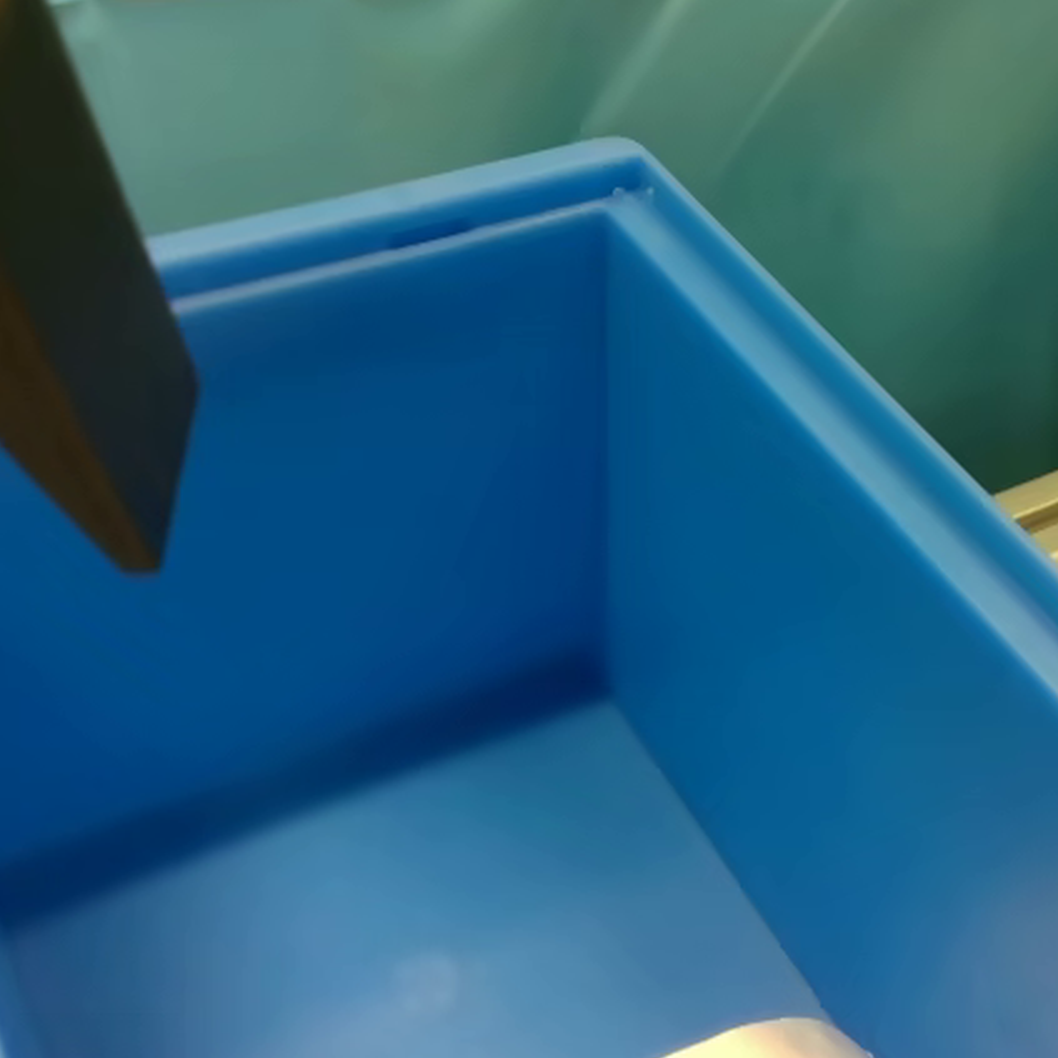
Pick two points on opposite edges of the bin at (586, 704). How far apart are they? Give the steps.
Real span ≈ 16.2 cm
Edges: (660, 171), (660, 1054)
Apparent span = 1054 − 171 = 883 px
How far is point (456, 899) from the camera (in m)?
0.318
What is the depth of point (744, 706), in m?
0.291
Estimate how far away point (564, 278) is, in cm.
27.0
